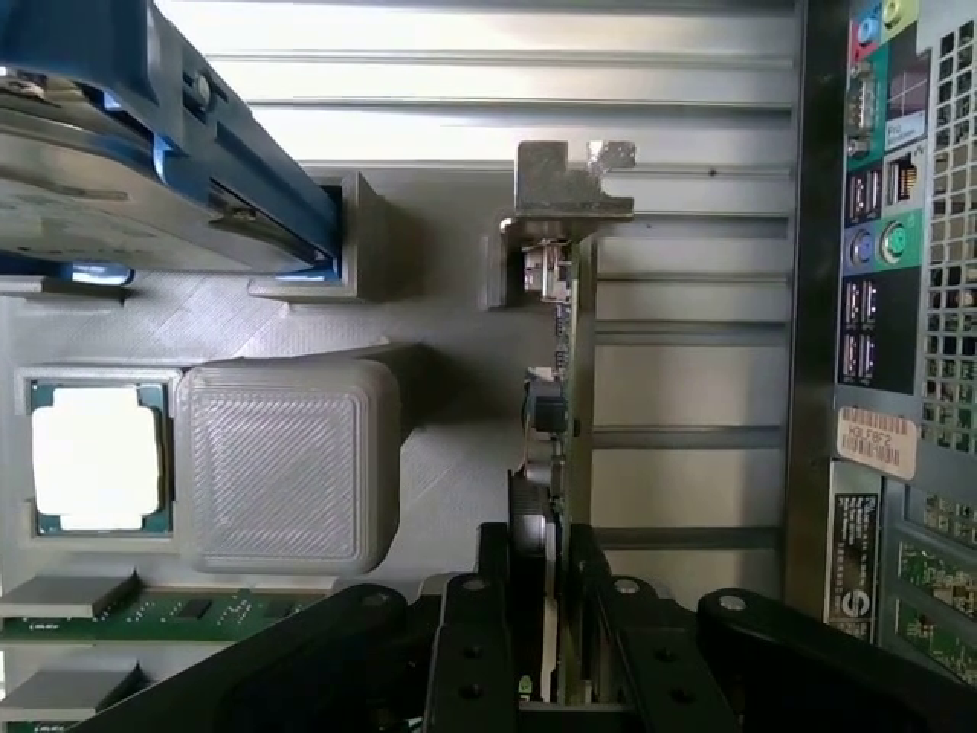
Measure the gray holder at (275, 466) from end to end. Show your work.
Actual size ≈ 2.9 cm
Endpoints: (178, 462), (399, 467)
Size in pixels = sqrt((399 - 178)^2 + (467 - 462)^2) = 221 px
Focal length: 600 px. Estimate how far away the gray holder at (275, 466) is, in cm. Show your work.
Distance = focal length * actual size / size in pixels = 600 * 2.9 / 221 = 7.9 cm
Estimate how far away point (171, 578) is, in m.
0.221
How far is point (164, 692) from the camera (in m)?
0.075
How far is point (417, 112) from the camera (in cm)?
22.0
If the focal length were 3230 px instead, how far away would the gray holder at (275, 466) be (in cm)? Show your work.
Distance = focal length * actual size / size in pixels = 3230 * 2.9 / 221 = 42.4 cm
